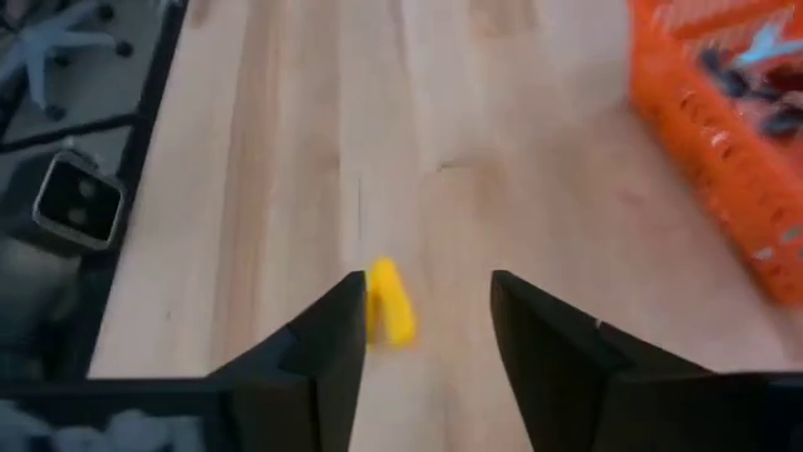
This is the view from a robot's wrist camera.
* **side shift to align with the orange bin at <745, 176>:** 11.7 cm to the right.
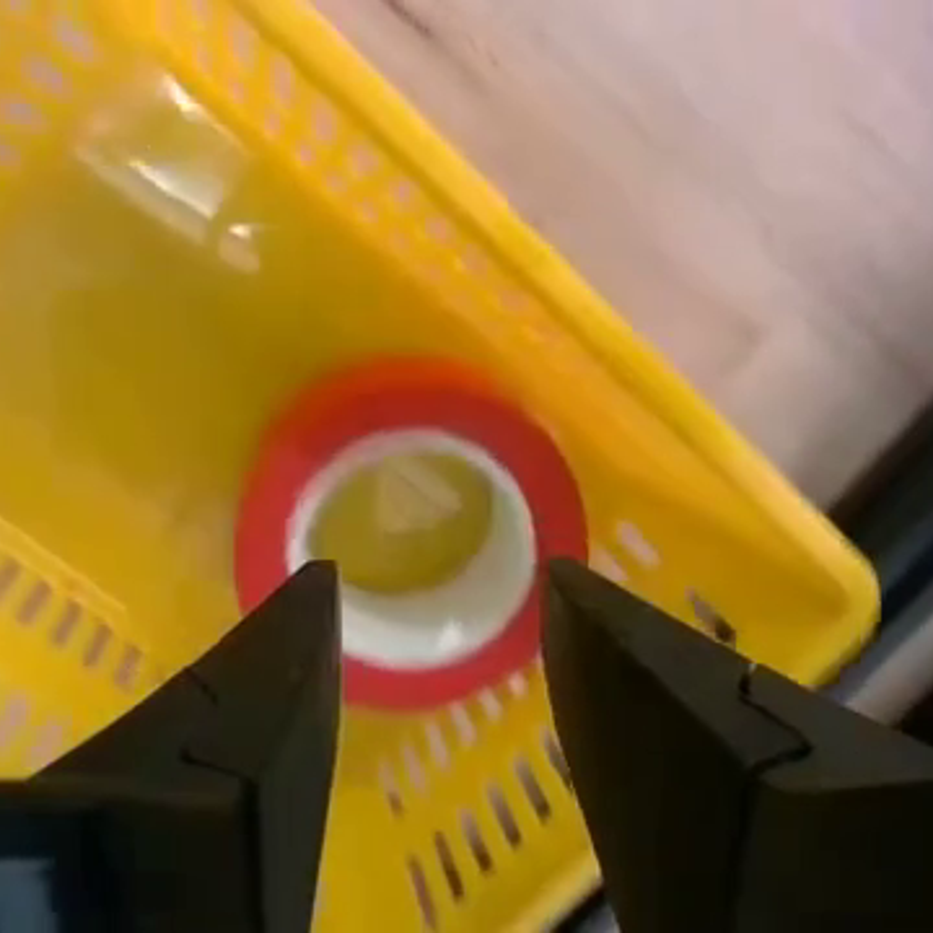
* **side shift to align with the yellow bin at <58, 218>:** 6.7 cm to the left.
